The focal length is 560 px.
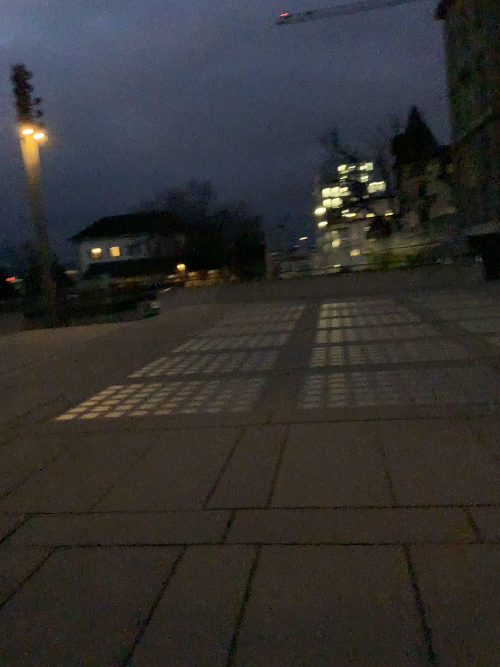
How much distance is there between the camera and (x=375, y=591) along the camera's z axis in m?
2.41

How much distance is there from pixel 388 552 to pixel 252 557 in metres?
0.66

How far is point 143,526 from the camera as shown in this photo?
3.19 m

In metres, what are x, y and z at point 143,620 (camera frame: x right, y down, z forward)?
(-0.44, 1.24, 2.34)

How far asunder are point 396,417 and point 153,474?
7.04 feet

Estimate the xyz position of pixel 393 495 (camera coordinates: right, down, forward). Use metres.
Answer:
(0.86, 1.01, 3.32)

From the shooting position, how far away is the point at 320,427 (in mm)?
4715

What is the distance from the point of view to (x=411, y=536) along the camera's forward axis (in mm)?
2828

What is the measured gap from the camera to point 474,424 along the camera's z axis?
443 centimetres

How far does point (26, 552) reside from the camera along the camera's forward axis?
9.86 ft

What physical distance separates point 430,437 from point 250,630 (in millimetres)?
2451

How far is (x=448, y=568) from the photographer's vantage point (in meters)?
2.53

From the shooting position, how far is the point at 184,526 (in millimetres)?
3143

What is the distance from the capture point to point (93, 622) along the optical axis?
2.35 metres

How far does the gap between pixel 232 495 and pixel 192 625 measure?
1.26m

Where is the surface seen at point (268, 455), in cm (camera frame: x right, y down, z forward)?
(14, 97, 415)
